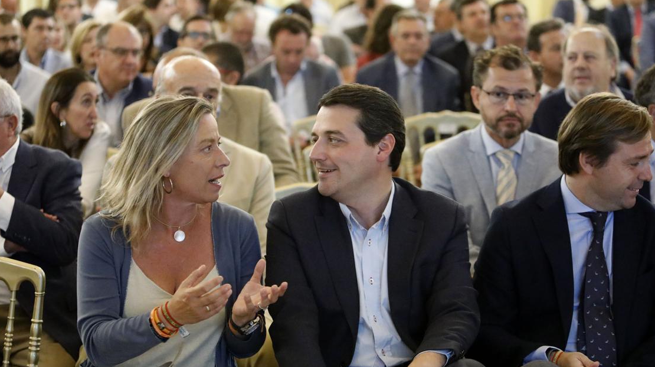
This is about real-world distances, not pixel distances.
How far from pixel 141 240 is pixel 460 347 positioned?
984 millimetres

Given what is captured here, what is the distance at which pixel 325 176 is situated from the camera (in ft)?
9.08

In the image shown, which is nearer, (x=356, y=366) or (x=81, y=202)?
(x=356, y=366)

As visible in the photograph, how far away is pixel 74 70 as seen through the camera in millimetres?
4425

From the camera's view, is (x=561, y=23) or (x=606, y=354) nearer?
(x=606, y=354)

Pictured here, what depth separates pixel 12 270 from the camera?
269 centimetres

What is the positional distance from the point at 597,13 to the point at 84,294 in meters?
9.45

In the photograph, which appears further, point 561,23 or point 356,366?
point 561,23

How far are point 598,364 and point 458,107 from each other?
427cm

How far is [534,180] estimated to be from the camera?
3.80 m

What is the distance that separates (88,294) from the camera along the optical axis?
261 centimetres

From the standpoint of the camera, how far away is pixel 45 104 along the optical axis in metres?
4.30

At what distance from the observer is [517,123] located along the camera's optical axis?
3836mm

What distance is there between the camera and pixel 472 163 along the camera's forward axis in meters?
3.83

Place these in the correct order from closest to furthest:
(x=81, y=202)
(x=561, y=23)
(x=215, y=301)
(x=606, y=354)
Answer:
(x=215, y=301) → (x=606, y=354) → (x=81, y=202) → (x=561, y=23)

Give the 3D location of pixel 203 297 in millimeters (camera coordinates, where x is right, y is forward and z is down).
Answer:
(-326, 2383, 300)

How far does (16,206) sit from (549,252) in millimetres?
1832

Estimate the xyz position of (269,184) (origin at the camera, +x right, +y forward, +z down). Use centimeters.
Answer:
(-24, 382, 0)

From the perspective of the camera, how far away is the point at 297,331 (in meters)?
2.63

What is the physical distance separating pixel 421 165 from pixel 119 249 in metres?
2.52

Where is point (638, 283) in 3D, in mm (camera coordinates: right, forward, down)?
(979, 2850, 314)

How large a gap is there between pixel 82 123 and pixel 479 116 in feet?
7.16

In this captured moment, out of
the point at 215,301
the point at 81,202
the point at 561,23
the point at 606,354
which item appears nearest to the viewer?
the point at 215,301
